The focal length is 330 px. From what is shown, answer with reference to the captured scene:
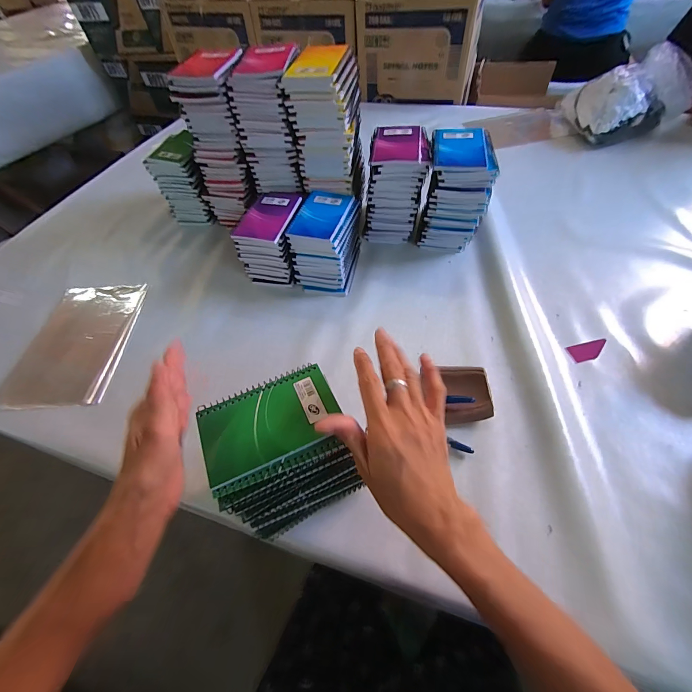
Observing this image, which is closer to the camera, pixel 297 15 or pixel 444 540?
pixel 444 540

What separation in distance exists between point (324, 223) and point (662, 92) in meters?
0.955

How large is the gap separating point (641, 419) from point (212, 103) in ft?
2.630

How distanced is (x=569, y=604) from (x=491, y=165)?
1.894 feet

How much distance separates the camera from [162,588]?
97.1 cm

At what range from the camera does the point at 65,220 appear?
78.3 cm

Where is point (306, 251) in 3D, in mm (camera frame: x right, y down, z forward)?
(-68, -161, 558)

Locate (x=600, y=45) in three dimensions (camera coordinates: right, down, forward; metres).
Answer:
(1.315, -1.550, 1.682)

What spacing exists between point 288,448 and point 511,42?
2.664 meters

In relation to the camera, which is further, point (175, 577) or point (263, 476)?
point (175, 577)

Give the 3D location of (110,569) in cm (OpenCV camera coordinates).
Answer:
(-17.0, 16.2, 23.6)

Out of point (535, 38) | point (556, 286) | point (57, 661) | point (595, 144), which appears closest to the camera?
point (57, 661)

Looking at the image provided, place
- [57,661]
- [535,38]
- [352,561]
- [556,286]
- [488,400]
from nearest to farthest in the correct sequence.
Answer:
[57,661] → [352,561] → [488,400] → [556,286] → [535,38]

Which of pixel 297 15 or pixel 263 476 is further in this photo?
pixel 297 15

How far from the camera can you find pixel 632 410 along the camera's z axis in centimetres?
44.1

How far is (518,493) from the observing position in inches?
15.29

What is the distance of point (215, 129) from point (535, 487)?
75.6 centimetres

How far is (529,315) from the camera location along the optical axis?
531 mm

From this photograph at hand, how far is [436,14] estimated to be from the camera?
929mm

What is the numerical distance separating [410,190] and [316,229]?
195 mm

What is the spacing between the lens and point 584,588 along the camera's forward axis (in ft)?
1.085

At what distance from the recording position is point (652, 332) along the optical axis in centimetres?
52.1

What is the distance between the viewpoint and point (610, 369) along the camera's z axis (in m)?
0.480
